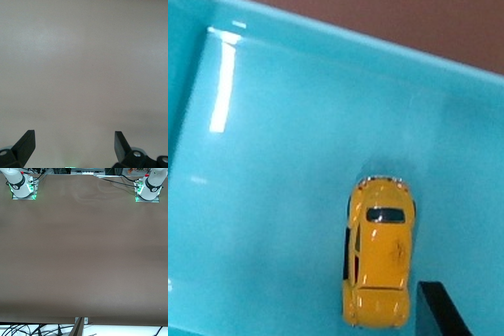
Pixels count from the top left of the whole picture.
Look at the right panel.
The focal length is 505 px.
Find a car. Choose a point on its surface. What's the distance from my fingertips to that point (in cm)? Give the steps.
Where the fingertips would meet: at (270, 293), depth ~ 16.4 cm
Car: at (380, 253), depth ~ 32.0 cm
Forward = object depth - fingertip depth = 32.0 - 16.4 = 15.6 cm
Right of the fingertips ~ 6.0 cm
Down from the fingertips ~ 3.4 cm
Distance = sqrt(forward**2 + right**2 + down**2) = sqrt(15.6**2 + 6.0**2 + 3.4**2) = 17.1 cm
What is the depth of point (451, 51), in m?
0.365
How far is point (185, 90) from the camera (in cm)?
35.4
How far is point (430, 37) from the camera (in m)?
0.365
